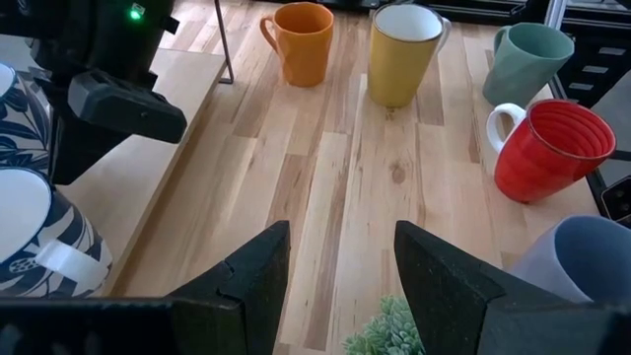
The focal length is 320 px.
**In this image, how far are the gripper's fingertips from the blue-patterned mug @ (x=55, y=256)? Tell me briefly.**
Around 206 millimeters, I'd say.

